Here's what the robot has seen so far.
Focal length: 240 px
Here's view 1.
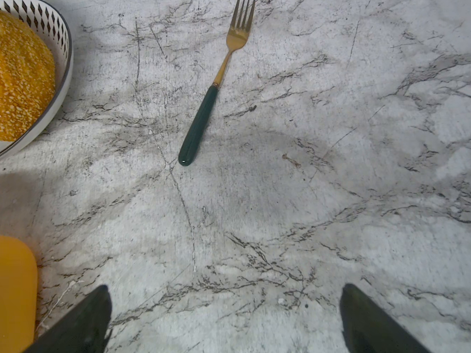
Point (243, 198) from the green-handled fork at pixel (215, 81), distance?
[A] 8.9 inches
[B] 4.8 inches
B
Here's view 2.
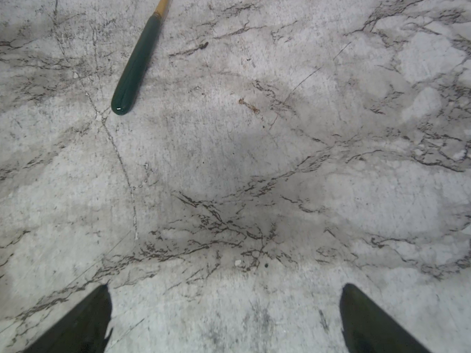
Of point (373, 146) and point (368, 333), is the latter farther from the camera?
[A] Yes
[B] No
B
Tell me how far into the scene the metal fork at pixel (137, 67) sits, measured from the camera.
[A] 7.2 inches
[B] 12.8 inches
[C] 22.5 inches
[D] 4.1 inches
A
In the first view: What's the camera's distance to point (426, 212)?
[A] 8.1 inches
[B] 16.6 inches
A
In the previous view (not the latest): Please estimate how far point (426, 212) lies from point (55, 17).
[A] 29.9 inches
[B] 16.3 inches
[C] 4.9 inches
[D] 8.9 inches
B
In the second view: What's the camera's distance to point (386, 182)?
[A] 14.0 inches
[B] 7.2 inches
B
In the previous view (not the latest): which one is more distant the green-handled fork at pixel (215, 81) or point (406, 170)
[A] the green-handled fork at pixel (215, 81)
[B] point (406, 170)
A
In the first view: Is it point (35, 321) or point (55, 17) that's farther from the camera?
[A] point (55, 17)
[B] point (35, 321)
A
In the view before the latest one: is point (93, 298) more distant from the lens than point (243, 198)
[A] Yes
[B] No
B
